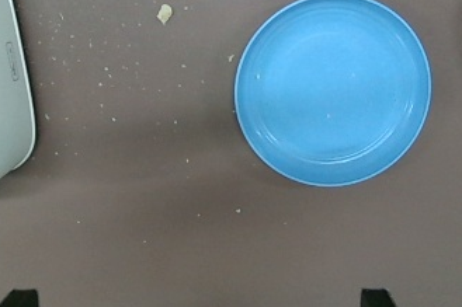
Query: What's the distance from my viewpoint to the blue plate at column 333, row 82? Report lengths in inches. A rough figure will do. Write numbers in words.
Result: twenty-two inches
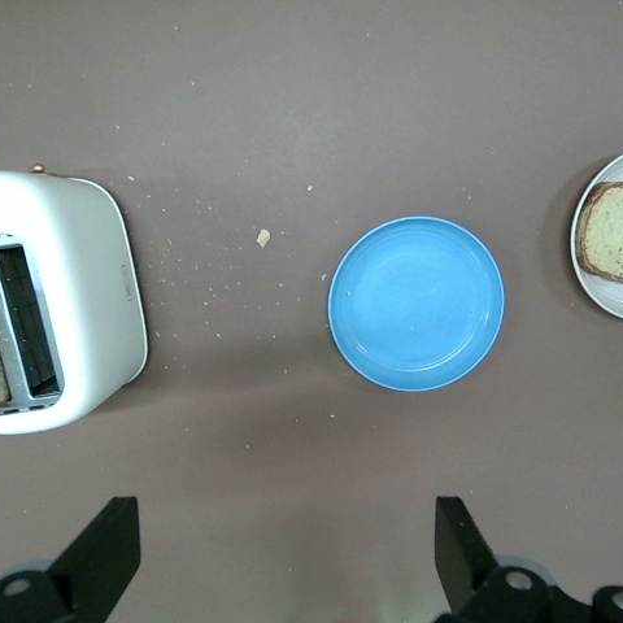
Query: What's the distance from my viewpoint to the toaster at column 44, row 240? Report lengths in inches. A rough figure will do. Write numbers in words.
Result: sixteen inches
